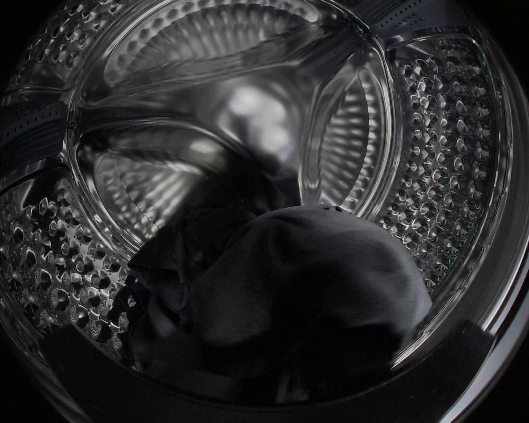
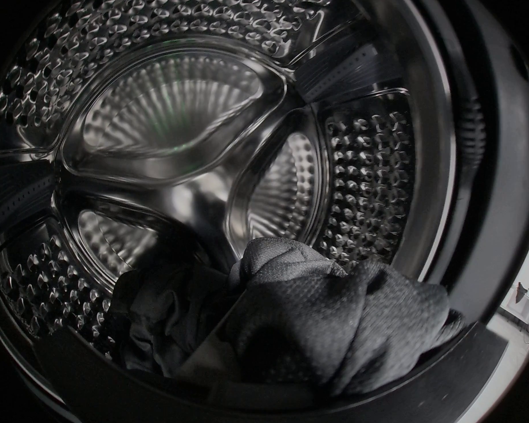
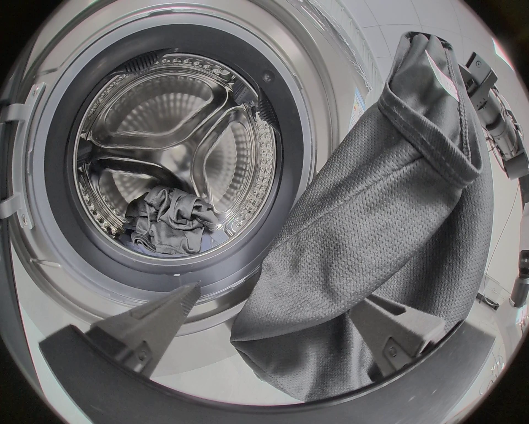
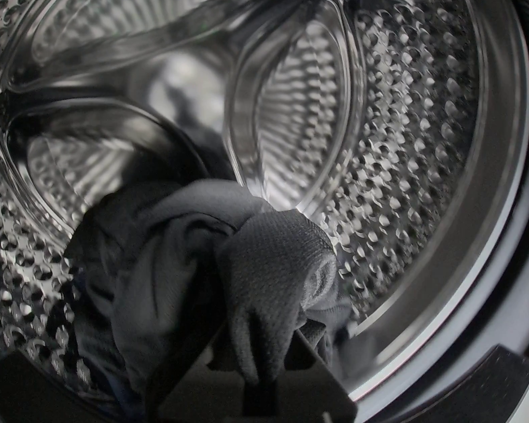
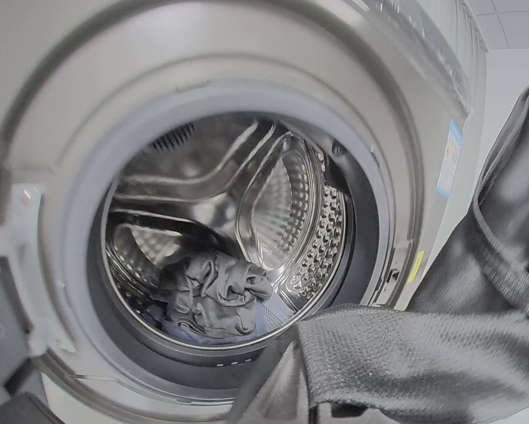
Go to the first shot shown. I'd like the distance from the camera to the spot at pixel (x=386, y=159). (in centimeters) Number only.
21.1
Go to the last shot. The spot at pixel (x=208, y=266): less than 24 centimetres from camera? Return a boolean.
False
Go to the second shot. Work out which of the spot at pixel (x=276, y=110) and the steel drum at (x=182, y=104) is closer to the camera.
steel drum at (x=182, y=104)
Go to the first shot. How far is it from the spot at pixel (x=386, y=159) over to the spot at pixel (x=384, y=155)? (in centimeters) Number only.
1.0
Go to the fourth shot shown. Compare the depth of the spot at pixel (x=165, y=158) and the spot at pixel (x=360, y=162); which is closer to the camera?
spot at pixel (x=165, y=158)
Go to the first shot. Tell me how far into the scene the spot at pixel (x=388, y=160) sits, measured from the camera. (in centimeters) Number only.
21.0
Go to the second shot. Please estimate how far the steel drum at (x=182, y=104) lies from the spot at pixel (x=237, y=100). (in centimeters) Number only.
7.8
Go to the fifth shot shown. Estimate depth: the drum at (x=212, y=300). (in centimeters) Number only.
32.1
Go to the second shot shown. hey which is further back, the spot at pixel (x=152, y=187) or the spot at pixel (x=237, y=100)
spot at pixel (x=237, y=100)
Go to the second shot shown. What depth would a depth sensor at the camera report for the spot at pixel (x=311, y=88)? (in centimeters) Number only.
17.3
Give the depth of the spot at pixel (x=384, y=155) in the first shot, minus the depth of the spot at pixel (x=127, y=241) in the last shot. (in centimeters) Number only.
-18.6
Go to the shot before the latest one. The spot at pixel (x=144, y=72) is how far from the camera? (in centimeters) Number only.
10.9
